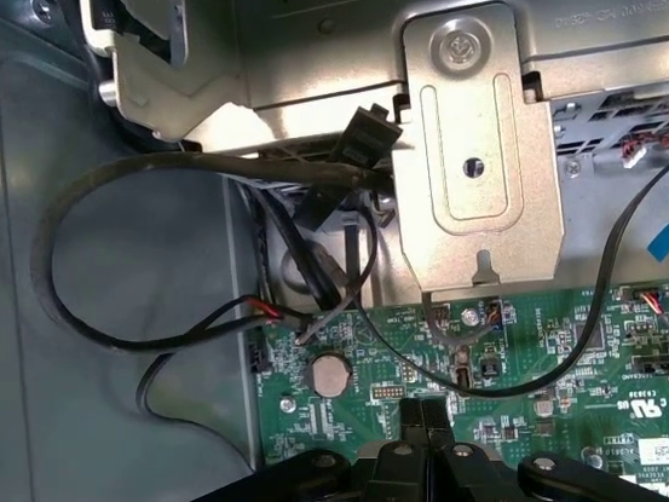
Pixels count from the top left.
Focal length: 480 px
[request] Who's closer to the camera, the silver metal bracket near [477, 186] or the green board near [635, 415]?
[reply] silver metal bracket
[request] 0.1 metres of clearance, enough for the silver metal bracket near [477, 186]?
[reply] yes
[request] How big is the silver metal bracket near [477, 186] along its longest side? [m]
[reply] 0.083
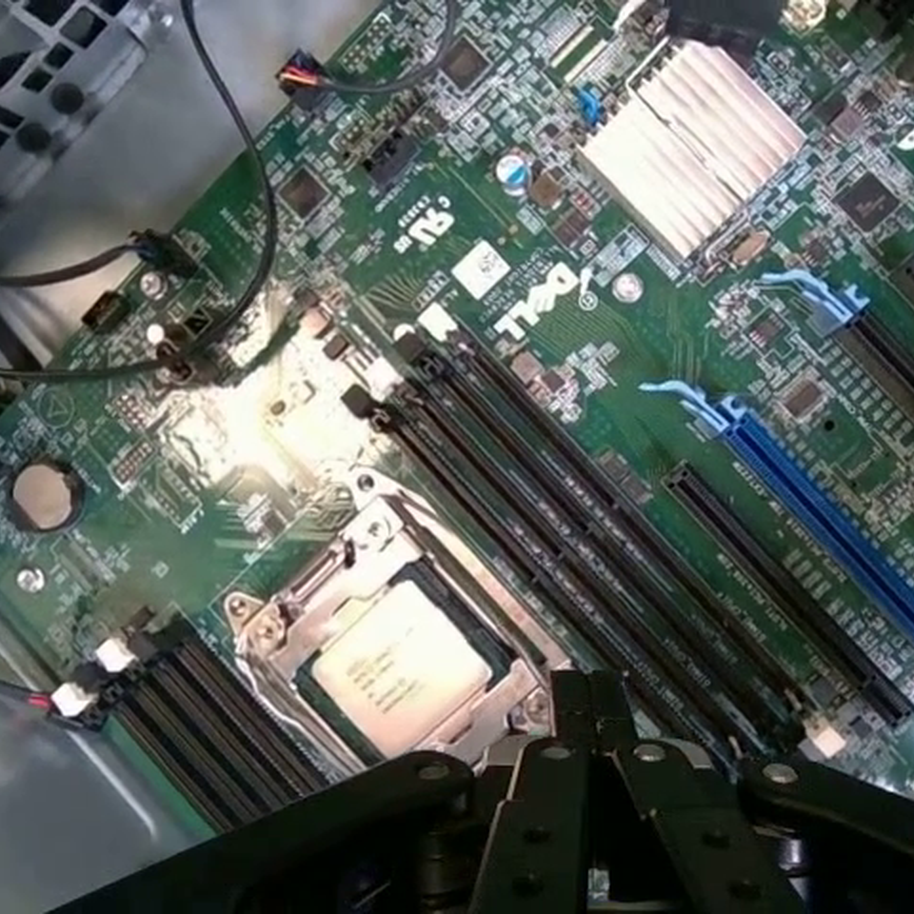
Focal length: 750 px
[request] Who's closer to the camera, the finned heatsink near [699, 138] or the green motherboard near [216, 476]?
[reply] finned heatsink
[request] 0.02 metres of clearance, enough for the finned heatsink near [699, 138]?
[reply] no
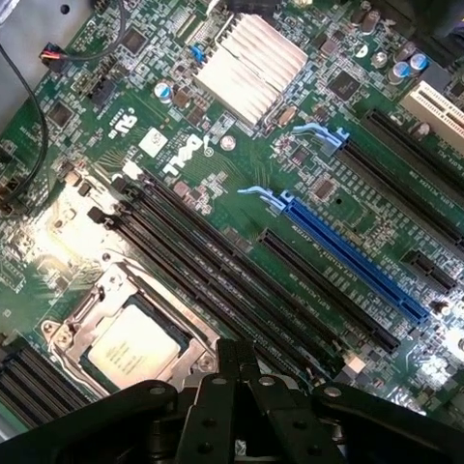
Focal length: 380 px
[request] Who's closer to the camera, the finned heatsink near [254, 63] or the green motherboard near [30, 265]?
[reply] finned heatsink
